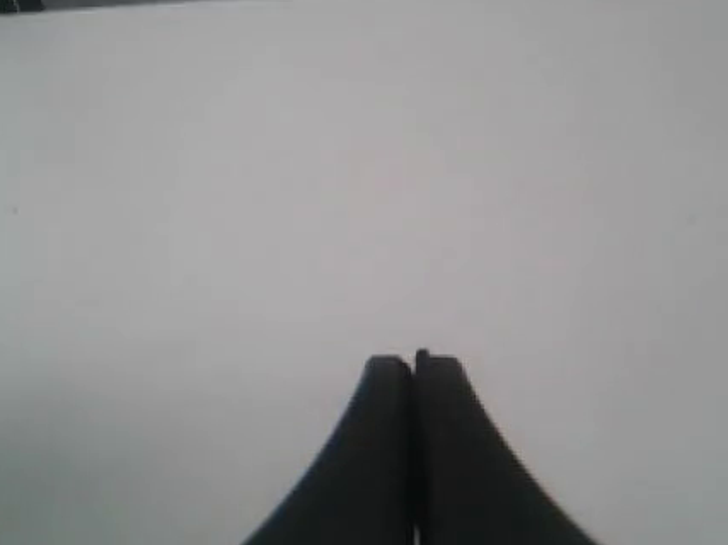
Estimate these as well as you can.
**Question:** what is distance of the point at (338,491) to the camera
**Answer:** That's 84 mm.

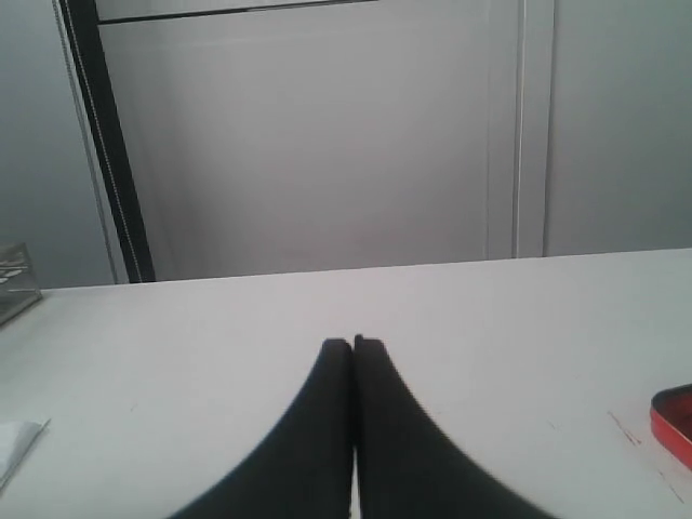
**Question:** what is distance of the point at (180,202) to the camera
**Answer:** That's 1045 mm.

